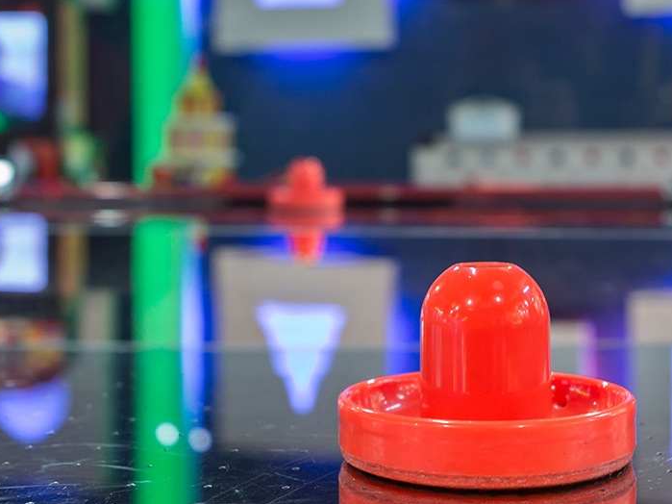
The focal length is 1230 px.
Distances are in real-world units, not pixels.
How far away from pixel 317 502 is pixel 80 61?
524cm

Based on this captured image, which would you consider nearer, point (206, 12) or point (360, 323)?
point (360, 323)

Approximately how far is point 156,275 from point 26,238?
649 mm

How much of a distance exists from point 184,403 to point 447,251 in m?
1.02

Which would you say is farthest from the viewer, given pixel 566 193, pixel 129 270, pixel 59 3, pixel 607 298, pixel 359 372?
pixel 59 3

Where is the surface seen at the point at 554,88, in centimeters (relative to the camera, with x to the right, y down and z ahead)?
(94, -71, 533)

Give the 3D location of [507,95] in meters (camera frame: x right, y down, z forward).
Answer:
(0.74, -0.68, 5.37)

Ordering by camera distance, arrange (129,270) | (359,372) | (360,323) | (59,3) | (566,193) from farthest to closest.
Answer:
(59,3) → (566,193) → (129,270) → (360,323) → (359,372)

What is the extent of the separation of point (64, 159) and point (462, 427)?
16.8 feet

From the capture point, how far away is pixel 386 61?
547 centimetres

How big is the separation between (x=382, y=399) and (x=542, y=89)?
5016 millimetres

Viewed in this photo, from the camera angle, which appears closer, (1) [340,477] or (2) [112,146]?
(1) [340,477]

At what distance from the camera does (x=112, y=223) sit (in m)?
2.24

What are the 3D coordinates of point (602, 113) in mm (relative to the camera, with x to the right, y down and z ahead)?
(1137, -591, 5314)

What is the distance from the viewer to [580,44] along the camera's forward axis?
5.29 m

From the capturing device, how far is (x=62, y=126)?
531 cm

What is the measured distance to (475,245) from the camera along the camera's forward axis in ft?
5.43

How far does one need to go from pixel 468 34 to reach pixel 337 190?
8.89 feet

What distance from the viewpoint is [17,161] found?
5257 millimetres

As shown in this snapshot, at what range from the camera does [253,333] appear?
80 centimetres

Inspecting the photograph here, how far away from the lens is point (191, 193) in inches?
118

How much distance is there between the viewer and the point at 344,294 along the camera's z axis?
3.45ft

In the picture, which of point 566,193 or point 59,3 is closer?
point 566,193
